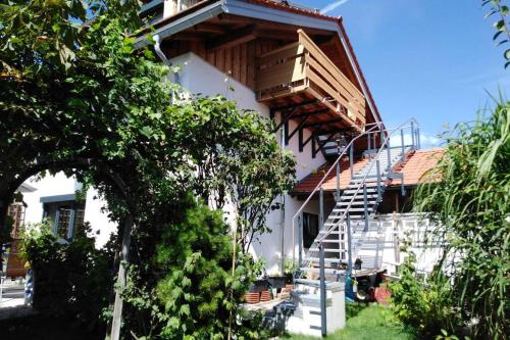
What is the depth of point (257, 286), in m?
6.152
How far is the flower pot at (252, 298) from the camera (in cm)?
829.3
